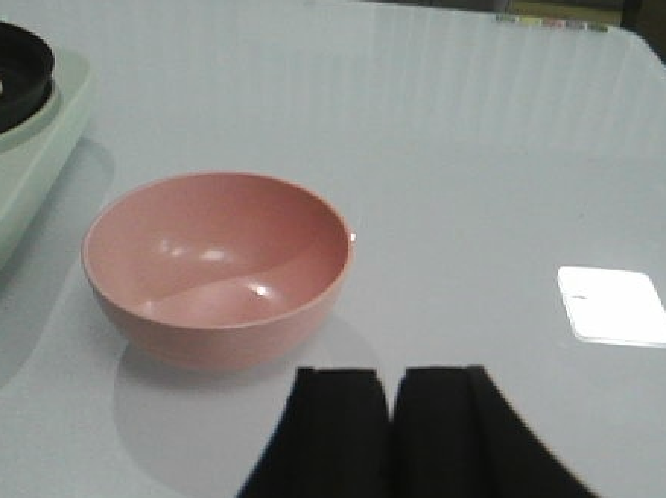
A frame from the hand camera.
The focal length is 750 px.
(1) Between the point at (463,192) and the point at (275,348), what's closest to the camera?
Solution: Of the point at (463,192) and the point at (275,348), the camera is closer to the point at (275,348).
(2) How far off is the point at (163,216) from whoever took this picture (millimeters)?
Solution: The camera sees the point at (163,216) at a depth of 446 mm.
(3) Give me the range from the camera to the point at (164,88). Report lengths in millimeters.
Solution: In this image, the depth of the point at (164,88) is roughly 656 mm.
(4) Which is farther away in this picture, the point at (584,132) or the point at (254,345)?
Solution: Comparing the point at (254,345) and the point at (584,132), the more distant object is the point at (584,132).
(5) how far away is the point at (417,102) from the camera in this shot
Report lengths in millimeters.
Solution: By my estimate, the point at (417,102) is 681 mm from the camera.
